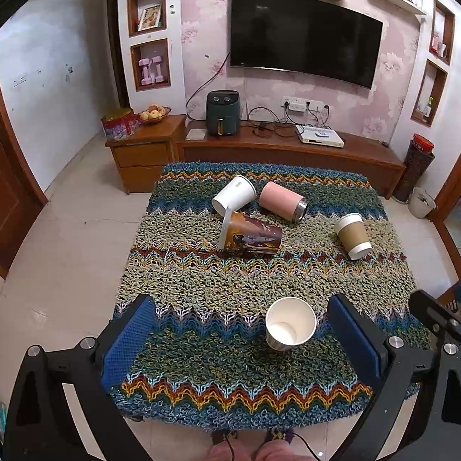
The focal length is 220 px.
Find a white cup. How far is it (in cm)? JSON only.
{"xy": [239, 191], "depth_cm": 48.1}
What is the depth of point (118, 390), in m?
0.263
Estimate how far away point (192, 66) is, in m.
1.216
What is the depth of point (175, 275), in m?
0.413
